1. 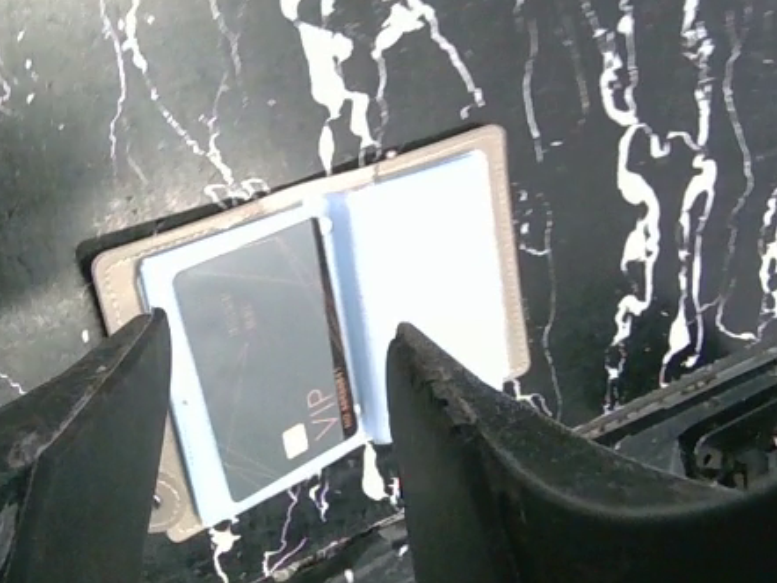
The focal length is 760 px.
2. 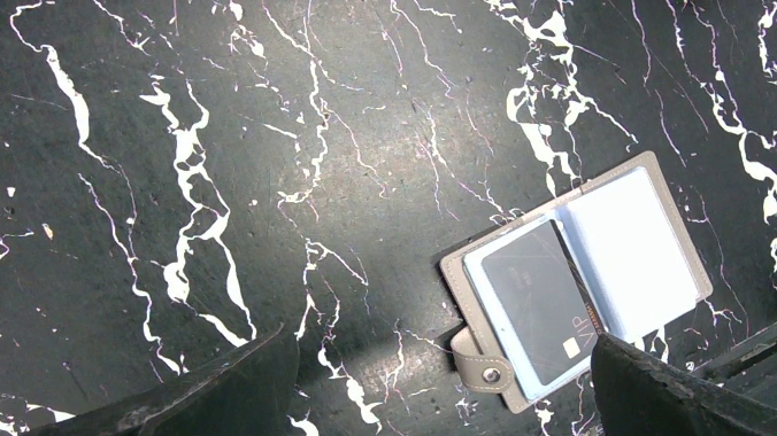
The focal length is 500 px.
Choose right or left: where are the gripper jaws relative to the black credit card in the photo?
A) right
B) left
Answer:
B) left
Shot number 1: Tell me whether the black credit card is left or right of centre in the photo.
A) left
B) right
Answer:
A) left
